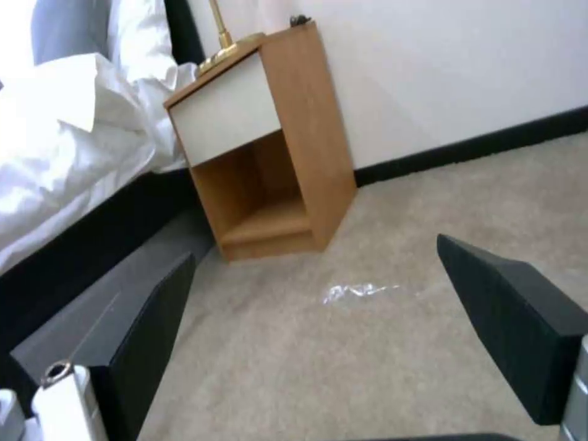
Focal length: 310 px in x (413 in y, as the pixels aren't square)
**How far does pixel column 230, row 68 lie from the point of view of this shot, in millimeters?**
746 millimeters

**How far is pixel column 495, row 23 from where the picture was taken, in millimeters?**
733 millimeters

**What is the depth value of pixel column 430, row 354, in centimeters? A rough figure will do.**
45 centimeters

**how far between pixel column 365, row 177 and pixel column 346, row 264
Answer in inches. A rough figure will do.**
15 inches

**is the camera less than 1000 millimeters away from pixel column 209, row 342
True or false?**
true

